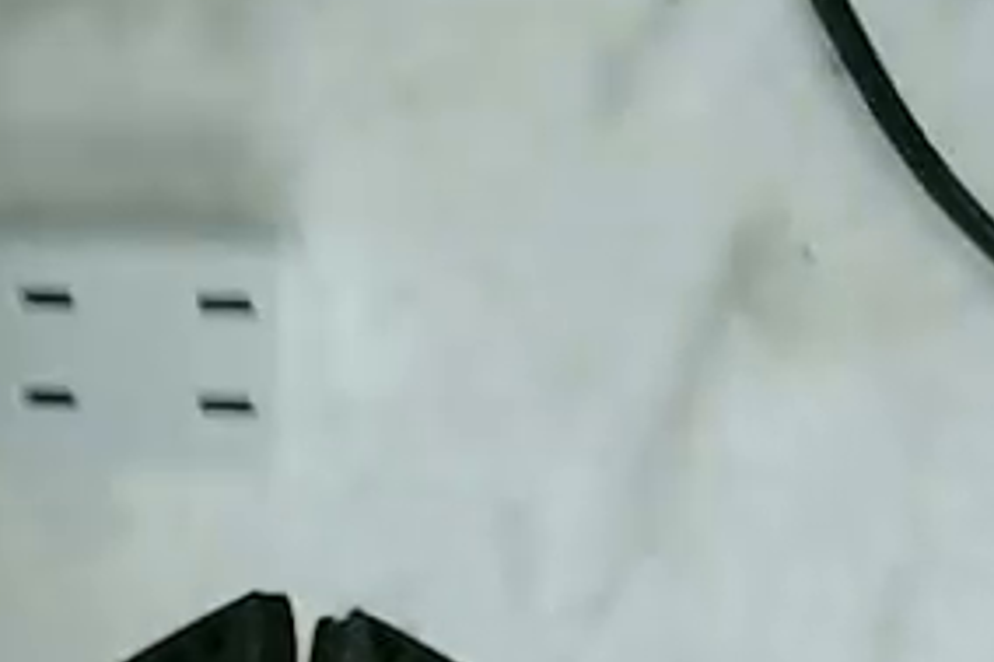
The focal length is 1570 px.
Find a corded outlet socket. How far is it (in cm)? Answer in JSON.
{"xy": [120, 345], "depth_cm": 18.9}
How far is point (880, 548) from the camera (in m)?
0.22
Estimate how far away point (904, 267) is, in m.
0.21
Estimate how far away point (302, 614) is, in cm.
21.7
